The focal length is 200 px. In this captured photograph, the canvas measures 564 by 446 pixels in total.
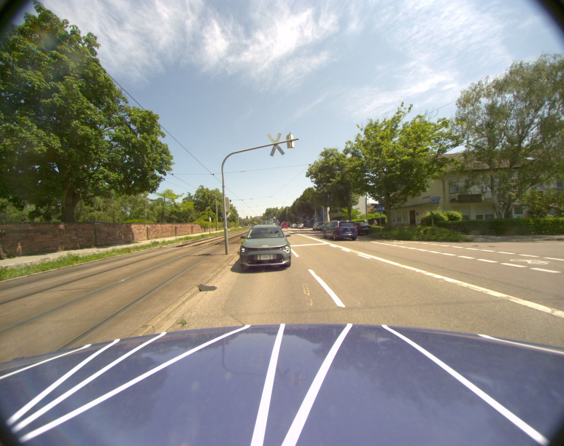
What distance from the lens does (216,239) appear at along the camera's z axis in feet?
87.3

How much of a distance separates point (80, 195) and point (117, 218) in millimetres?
41353

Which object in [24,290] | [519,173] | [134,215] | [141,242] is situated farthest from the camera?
[134,215]

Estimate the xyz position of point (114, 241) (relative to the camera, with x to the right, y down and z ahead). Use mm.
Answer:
(-15867, 1567, 18690)

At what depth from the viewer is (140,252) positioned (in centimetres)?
1327

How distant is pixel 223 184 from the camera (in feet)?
32.9

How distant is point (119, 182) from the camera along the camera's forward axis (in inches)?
636

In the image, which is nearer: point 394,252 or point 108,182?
point 394,252

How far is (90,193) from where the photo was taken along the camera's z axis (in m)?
14.1

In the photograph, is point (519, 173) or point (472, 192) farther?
point (472, 192)

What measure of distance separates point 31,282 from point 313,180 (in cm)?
3900

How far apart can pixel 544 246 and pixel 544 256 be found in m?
4.83

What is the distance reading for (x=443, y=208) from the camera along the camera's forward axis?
2206 cm

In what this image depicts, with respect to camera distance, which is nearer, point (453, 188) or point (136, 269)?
point (136, 269)

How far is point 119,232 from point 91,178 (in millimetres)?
6617

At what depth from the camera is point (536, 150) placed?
15679 mm

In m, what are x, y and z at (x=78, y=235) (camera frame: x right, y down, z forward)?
(-15.56, 0.77, 15.05)

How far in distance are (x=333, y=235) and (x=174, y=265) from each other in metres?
11.9

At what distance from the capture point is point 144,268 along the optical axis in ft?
27.2

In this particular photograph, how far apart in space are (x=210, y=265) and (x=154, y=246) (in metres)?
10.4

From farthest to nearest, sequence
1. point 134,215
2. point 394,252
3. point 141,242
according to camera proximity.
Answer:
point 134,215
point 141,242
point 394,252

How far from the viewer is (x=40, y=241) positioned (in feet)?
41.3

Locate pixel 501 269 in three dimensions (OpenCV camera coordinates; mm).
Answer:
(6913, 1384, 6269)
